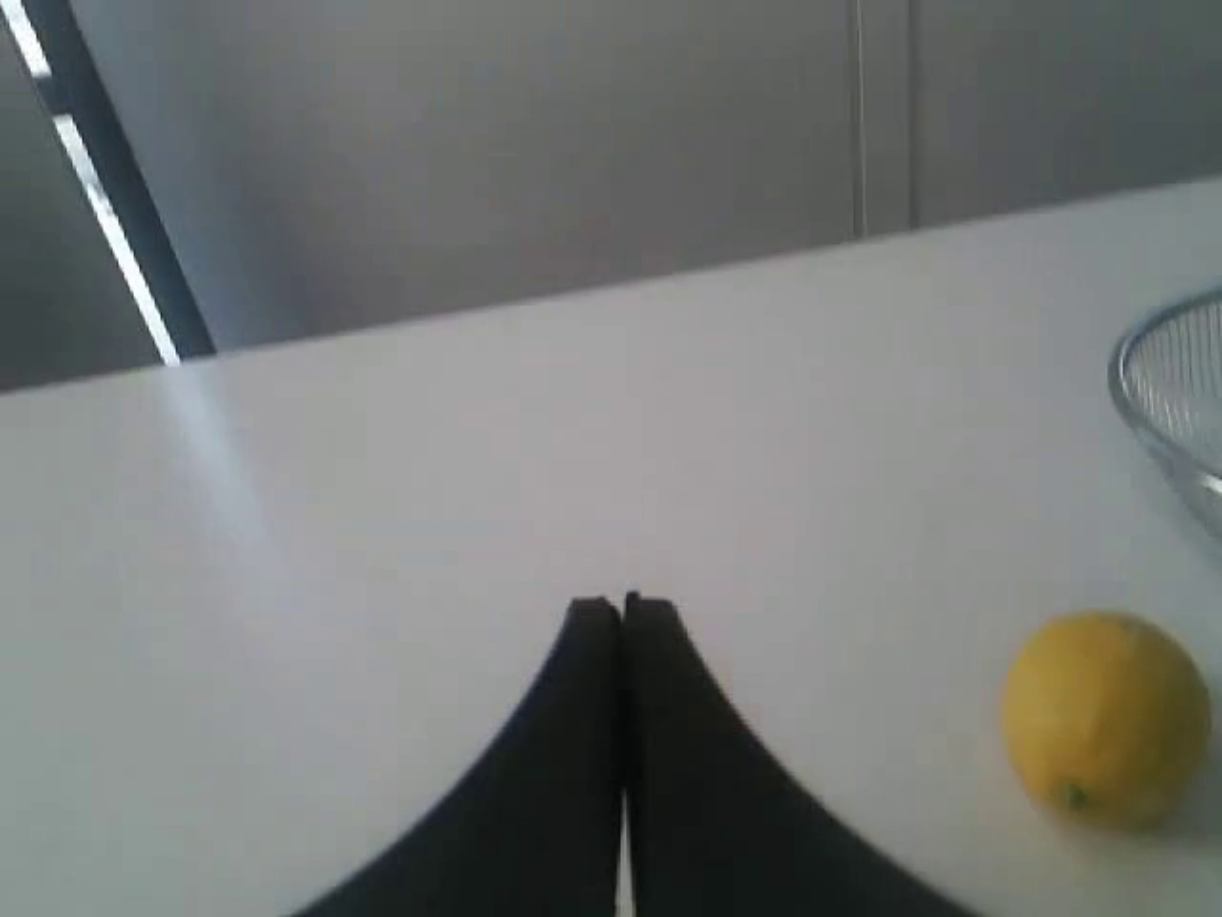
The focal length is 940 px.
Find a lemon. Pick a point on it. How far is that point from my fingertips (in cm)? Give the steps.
Where the fingertips would meet: pixel (621, 666), depth ~ 12.0 cm
Lemon: pixel (1108, 717), depth ~ 26.2 cm
Ahead = object depth - fingertip depth = 26.2 - 12.0 = 14.2 cm
Right of the fingertips ~ 13.6 cm
Down from the fingertips ~ 5.1 cm
Straight-line distance = sqrt(ahead**2 + right**2 + down**2) = sqrt(14.2**2 + 13.6**2 + 5.1**2) = 20.3 cm
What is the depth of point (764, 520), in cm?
44.8
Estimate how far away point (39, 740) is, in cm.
39.3
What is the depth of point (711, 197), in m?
0.992
